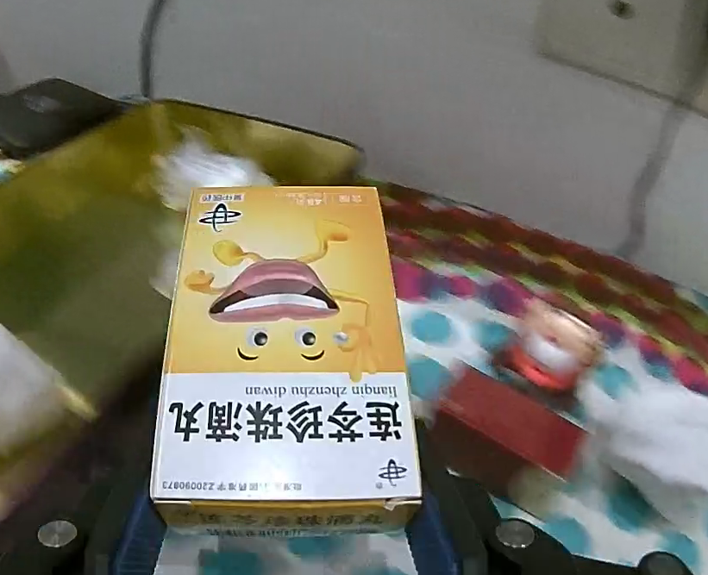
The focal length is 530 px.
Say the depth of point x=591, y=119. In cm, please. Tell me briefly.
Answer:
Looks like 30.2cm.
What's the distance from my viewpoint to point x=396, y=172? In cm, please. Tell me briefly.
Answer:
38.0cm, roughly.
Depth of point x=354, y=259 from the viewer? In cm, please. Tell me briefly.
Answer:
Somewhere near 12.9cm.
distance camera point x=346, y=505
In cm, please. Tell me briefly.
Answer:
Around 9.0cm.
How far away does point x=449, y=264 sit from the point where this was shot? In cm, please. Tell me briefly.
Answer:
Approximately 30.9cm.
